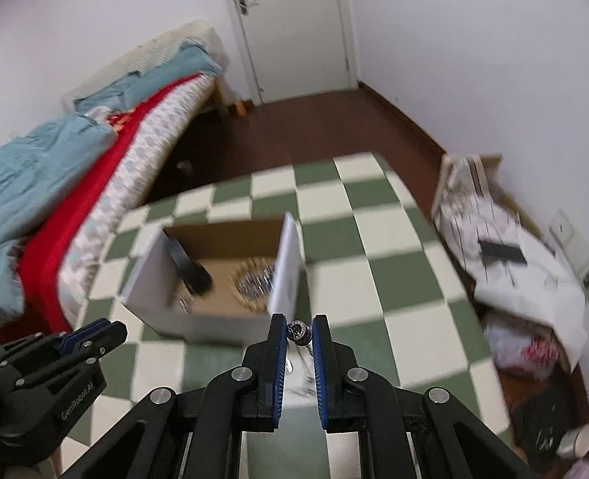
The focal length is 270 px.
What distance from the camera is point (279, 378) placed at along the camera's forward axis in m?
0.074

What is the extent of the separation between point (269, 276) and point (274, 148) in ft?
4.131

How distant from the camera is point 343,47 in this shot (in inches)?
67.90

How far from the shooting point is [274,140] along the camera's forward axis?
1511 mm

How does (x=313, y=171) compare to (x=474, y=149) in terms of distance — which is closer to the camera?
(x=313, y=171)

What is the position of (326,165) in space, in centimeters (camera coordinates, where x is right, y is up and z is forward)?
(5.5, 12.9, 45.2)

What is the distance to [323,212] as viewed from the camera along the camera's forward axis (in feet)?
1.220

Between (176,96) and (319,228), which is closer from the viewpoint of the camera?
(319,228)

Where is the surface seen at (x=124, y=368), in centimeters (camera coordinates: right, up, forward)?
(-21.4, -15.7, 25.3)

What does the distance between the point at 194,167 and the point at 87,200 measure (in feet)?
3.363

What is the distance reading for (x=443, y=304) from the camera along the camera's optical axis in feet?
0.810

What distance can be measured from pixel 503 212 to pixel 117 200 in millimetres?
1069

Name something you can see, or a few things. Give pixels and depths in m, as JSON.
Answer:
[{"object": "box", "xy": [288, 254], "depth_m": 0.250}, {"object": "phone", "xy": [503, 254], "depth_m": 0.510}]

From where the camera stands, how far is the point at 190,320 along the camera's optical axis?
9.02 inches

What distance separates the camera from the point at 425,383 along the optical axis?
0.197 m

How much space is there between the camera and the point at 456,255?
0.605 m

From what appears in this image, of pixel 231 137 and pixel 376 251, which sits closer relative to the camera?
pixel 376 251

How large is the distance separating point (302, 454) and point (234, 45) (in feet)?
7.570
